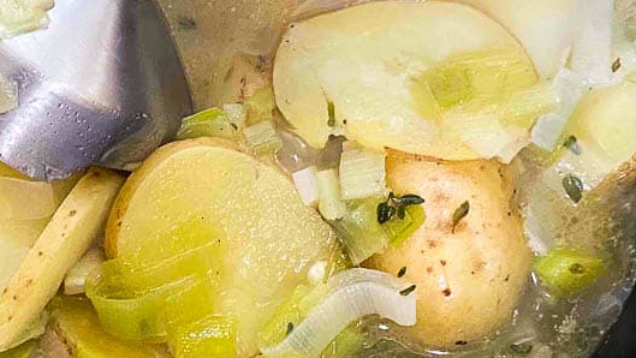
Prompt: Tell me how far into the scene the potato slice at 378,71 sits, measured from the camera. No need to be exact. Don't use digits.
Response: Four hundred one millimetres.

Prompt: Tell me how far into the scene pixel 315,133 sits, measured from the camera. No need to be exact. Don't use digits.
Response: Four hundred four millimetres.

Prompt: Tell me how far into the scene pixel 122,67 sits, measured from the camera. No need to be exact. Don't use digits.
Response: Three hundred ninety-one millimetres.

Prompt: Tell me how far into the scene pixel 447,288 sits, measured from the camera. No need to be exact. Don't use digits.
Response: Three hundred ninety-six millimetres.

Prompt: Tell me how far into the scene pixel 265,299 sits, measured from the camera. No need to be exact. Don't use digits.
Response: Three hundred ninety-nine millimetres.

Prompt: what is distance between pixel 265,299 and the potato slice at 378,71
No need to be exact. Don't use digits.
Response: Sixty-three millimetres.

